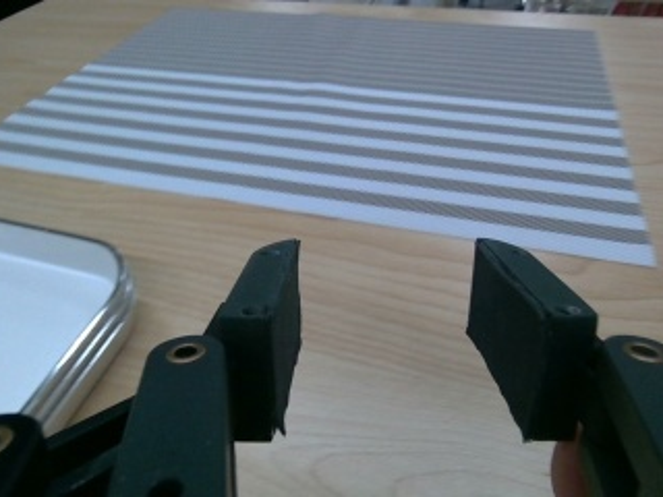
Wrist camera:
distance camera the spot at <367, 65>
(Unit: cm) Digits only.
37.7
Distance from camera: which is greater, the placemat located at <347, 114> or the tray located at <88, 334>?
placemat
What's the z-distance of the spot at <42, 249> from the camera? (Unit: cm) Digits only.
22.8
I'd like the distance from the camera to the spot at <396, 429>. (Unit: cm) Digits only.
16.8
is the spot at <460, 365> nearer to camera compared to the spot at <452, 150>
yes
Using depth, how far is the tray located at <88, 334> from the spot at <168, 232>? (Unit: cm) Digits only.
8.6
